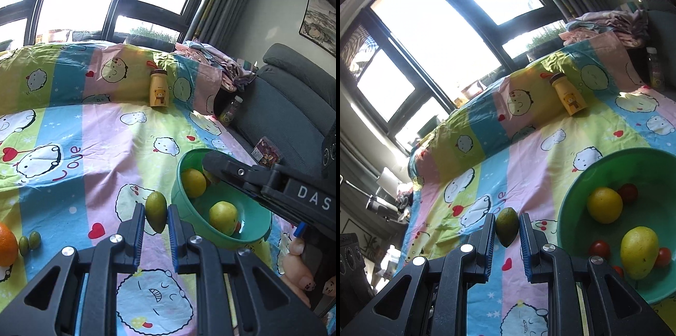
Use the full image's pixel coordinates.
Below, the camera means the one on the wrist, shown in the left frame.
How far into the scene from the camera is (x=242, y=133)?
27.73 inches

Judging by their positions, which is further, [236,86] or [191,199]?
[236,86]

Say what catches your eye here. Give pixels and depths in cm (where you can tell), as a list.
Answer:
- green bowl (256, 232): 23.7 cm
- grey sofa (294, 108)
- snack packet (267, 152): 54.4 cm
- yellow-green fruit (223, 218): 24.0 cm
- drink bottle (229, 111): 67.0 cm
- cartoon bedsheet (80, 155): 27.1 cm

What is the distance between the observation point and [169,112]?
53.8 centimetres

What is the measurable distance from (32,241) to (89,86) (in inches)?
18.41

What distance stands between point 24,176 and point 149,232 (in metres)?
0.231

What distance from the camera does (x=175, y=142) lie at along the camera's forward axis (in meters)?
0.414

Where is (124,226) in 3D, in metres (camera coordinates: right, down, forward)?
(-0.026, 0.036, 0.091)

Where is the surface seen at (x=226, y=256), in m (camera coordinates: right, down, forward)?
(0.031, 0.045, 0.068)

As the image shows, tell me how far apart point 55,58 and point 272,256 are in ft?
2.708

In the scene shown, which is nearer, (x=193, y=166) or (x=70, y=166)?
(x=70, y=166)

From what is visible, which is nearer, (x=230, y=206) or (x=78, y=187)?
(x=78, y=187)

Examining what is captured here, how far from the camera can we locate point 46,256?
146mm

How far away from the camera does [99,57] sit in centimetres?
40.3

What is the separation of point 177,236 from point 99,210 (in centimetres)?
18.3

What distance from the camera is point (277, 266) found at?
0.259 metres

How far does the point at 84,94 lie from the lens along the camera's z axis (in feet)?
1.402

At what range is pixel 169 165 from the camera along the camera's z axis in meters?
0.340
